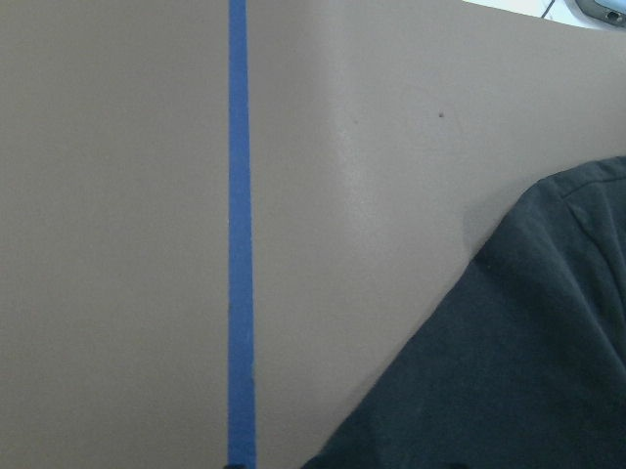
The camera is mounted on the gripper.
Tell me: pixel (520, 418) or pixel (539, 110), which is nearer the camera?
pixel (520, 418)

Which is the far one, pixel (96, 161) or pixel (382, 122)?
pixel (382, 122)

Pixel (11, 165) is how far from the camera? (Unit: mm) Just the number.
188

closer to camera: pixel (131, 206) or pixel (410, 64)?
pixel (131, 206)

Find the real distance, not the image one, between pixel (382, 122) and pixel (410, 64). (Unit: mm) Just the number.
57

